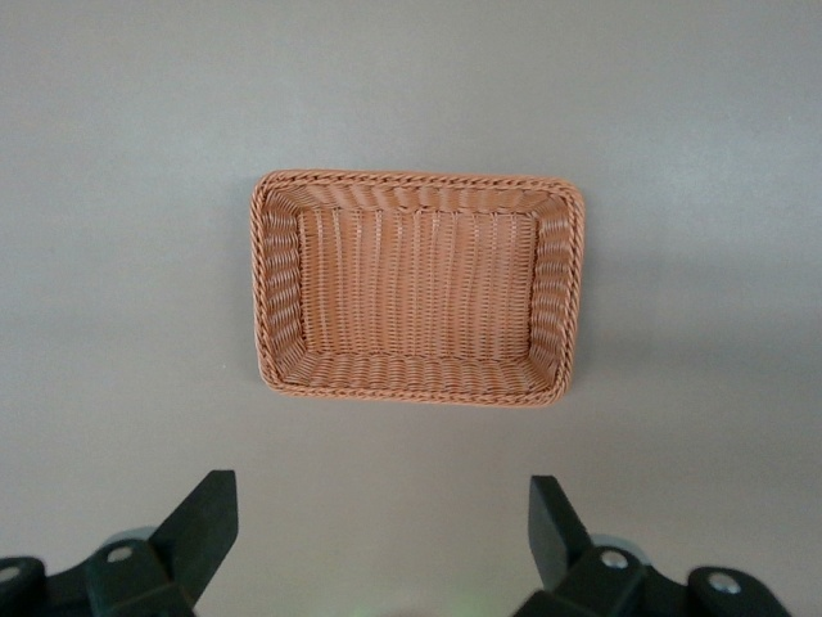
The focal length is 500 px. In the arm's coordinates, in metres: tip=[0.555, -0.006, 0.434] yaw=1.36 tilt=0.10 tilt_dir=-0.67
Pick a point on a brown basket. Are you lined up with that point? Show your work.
Brown basket: pixel (406, 286)
Going straight down, the gripper lands at: (422, 302)
Error right in the picture ≈ -0.018 m
Error up in the picture ≈ 0.020 m
Picture right, in the arm's axes = (cos(yaw), sin(yaw)) = (cos(1.36), sin(1.36)) = (0.209, 0.978)
Picture up, in the arm's axes = (-sin(yaw), cos(yaw)) = (-0.978, 0.209)
Move = error right * picture right + error up * picture up = -0.018 * (0.209, 0.978) + 0.020 * (-0.978, 0.209) = (-0.023, -0.013) m
New position = tip + move = (0.555, -0.006) + (-0.023, -0.013) = (0.532, -0.019) m
Distance to move = sqrt((-0.023)^2 + (-0.013)^2) = 0.026 m
Lined up (within 0.02 m)? 0.026 >= 0.02, so no
